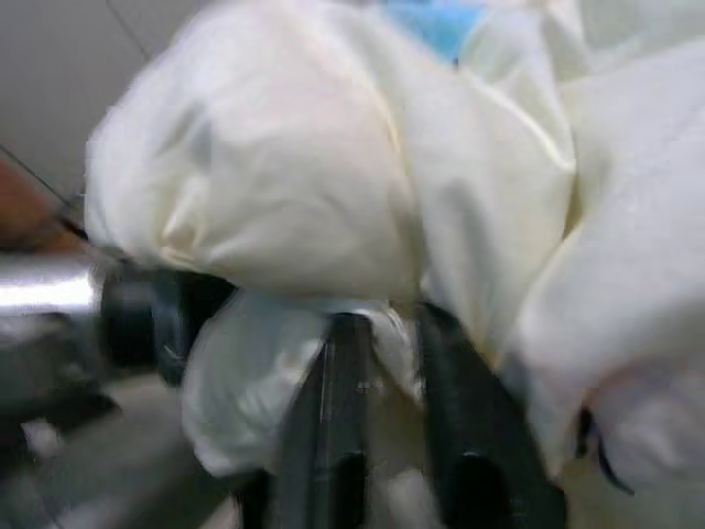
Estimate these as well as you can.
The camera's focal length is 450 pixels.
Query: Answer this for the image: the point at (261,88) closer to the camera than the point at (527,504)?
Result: no
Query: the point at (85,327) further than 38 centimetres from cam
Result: no
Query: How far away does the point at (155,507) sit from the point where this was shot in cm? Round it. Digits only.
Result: 25
